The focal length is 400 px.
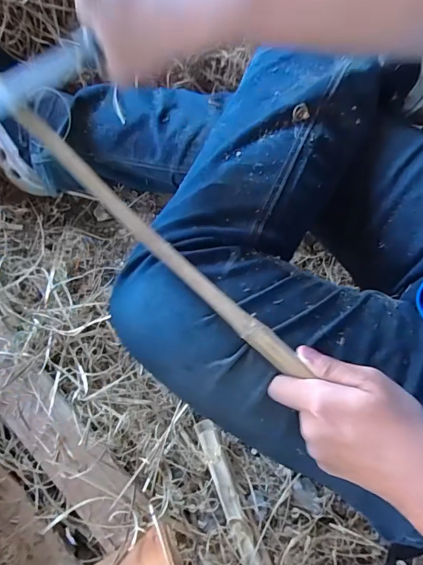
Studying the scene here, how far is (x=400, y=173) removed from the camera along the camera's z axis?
446 mm

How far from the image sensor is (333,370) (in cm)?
30.2

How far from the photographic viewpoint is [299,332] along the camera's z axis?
33.3 cm

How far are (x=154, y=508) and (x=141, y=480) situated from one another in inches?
1.51

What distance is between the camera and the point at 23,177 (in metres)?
0.579

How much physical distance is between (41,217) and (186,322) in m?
0.400

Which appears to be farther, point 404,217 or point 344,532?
point 344,532

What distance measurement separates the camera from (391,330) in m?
0.367

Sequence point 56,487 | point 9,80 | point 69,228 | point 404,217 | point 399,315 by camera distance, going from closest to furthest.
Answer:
point 9,80 < point 399,315 < point 404,217 < point 56,487 < point 69,228

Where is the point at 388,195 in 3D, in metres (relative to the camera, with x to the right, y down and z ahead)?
(0.192, -0.095, 0.444)

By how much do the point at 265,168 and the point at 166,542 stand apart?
44.6cm

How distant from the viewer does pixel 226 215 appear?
1.164ft

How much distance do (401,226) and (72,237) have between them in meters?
0.450

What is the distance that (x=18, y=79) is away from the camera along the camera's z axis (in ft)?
1.037

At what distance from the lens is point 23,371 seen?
0.507 m

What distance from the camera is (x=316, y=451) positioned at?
29.7 cm

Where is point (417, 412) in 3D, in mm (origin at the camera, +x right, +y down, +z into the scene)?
(142, 90, 282)

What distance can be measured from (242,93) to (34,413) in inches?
18.99

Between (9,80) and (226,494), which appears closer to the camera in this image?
(9,80)

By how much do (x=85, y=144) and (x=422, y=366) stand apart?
518mm

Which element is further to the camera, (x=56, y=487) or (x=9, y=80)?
(x=56, y=487)

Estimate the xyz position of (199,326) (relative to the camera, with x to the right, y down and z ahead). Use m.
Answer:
(-0.010, 0.035, 0.313)

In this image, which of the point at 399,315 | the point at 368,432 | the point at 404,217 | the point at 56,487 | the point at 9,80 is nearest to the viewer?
the point at 368,432
